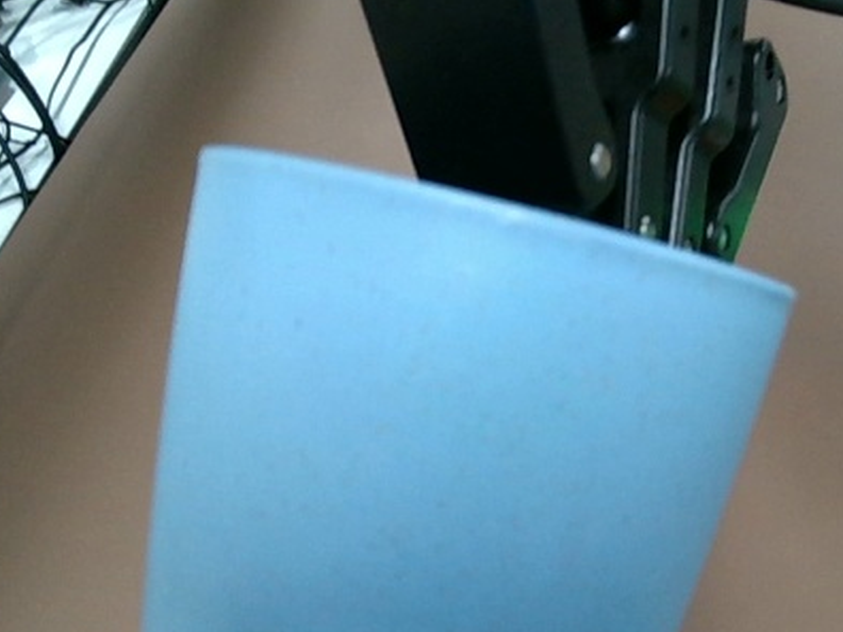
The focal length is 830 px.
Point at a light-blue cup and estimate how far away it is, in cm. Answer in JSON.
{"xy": [458, 422], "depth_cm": 8.3}
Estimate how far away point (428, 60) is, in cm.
16.0
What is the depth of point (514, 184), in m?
0.17
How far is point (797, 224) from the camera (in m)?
0.72
